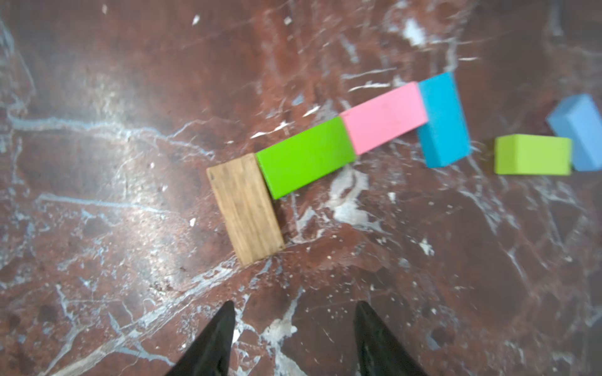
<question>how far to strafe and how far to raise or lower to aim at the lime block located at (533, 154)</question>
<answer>Move 195 mm to the right and 34 mm up.</answer>
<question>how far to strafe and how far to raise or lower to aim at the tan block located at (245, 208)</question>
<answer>Move 30 mm to the left and 21 mm up.</answer>
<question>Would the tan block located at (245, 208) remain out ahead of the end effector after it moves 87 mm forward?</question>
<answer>nope</answer>
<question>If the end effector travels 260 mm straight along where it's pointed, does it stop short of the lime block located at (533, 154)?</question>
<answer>nope</answer>
